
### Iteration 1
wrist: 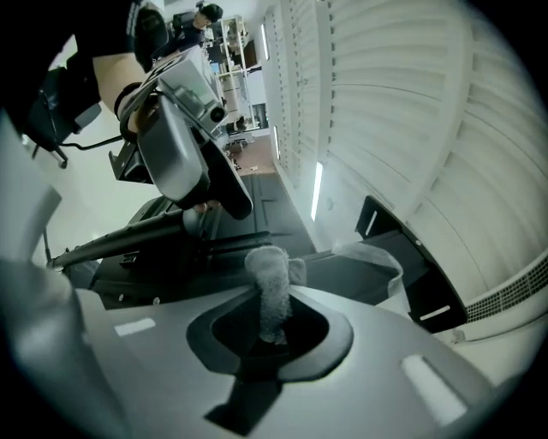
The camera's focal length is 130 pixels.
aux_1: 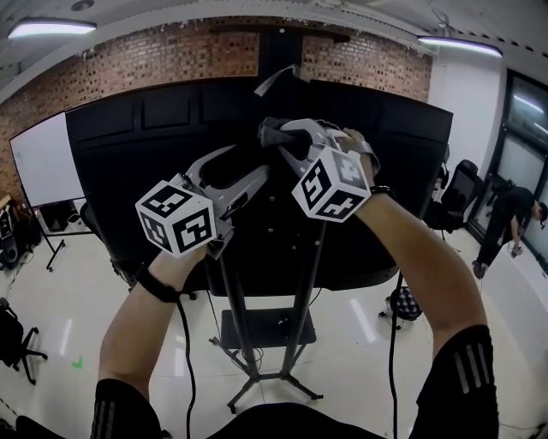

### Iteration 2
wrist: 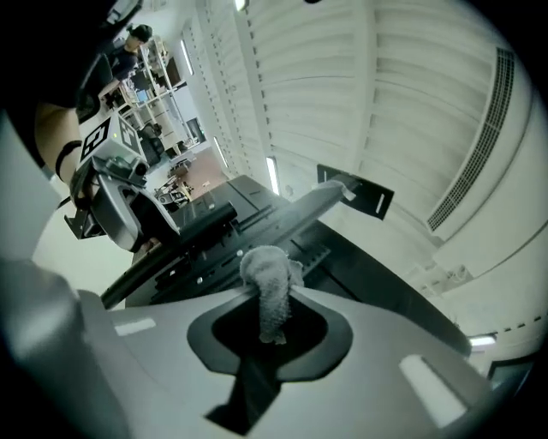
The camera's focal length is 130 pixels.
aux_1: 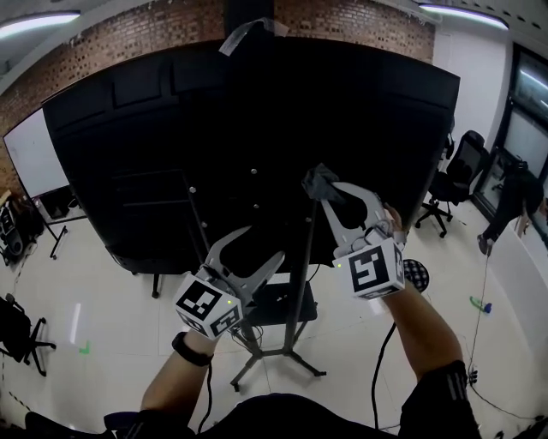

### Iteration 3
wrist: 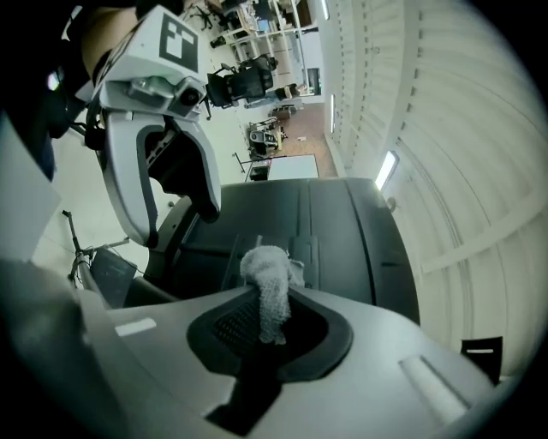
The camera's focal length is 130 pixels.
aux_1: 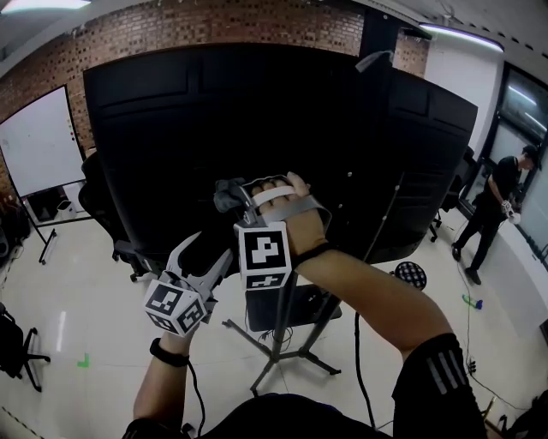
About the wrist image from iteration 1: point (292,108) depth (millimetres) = 2703
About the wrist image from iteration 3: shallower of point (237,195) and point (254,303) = point (254,303)
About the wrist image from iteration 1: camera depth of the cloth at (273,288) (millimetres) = 91
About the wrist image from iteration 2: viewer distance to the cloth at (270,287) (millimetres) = 89
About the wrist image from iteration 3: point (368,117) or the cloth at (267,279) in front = cloth at (267,279)
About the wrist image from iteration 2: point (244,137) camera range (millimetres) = 3075
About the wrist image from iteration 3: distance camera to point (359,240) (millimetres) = 237
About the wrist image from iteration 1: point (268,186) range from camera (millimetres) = 513
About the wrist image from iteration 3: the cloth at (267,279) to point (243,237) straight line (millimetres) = 104
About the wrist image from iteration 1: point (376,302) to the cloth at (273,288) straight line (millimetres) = 104
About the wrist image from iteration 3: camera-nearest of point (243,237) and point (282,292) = point (282,292)
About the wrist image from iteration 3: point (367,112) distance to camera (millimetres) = 1872
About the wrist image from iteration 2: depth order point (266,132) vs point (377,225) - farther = point (266,132)
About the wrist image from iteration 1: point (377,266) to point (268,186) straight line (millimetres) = 459
